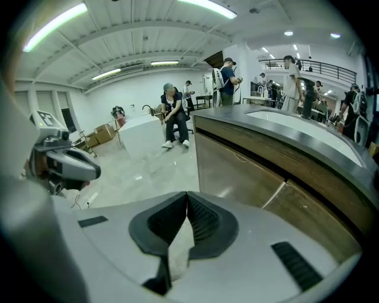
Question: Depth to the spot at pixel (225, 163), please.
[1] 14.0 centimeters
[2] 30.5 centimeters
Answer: 2

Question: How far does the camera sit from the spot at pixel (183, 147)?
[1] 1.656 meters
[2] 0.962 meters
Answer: 1

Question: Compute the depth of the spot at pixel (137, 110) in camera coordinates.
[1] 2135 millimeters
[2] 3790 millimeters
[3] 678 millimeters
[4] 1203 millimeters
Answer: 2

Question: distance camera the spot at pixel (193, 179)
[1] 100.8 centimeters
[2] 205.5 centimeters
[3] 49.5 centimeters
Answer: 1

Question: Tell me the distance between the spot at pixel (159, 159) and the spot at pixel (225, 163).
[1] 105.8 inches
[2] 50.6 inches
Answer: 2

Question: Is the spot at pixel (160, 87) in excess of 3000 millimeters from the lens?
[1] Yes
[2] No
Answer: 1

